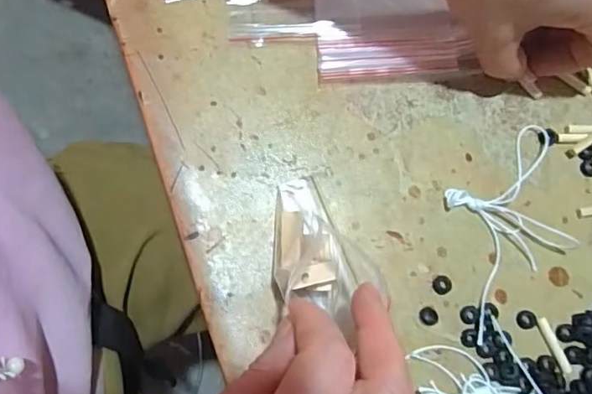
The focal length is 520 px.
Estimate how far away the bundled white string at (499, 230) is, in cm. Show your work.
Edges: (537, 125), (475, 345)
Physical size ≈ 13.2 cm
Size in the image = sqrt((537 - 475)^2 + (345 - 125)^2) = 229 px
Depth = focal length * physical size / size in the image = 520 * 13.2 / 229 = 30.0 cm
